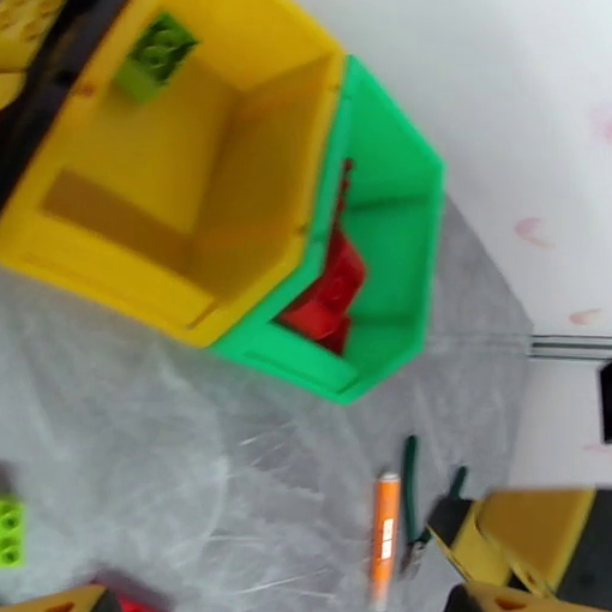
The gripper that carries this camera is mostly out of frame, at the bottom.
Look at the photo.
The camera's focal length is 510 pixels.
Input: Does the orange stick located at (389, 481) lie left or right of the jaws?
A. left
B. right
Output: B.
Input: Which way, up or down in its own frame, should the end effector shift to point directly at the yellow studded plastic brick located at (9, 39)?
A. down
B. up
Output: B.
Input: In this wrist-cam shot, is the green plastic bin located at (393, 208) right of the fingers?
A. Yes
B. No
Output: A.
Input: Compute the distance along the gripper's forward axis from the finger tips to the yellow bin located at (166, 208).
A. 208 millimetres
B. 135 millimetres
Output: A.
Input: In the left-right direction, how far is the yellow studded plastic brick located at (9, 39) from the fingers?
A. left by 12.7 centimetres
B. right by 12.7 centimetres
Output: A.
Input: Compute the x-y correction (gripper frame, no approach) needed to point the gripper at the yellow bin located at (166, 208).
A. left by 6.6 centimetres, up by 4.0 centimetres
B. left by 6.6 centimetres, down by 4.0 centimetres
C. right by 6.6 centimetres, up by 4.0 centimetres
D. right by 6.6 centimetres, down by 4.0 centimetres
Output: A.
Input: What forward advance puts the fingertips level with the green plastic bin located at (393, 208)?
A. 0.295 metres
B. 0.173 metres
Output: A.
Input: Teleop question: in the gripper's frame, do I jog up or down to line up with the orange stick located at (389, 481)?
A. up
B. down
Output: B.
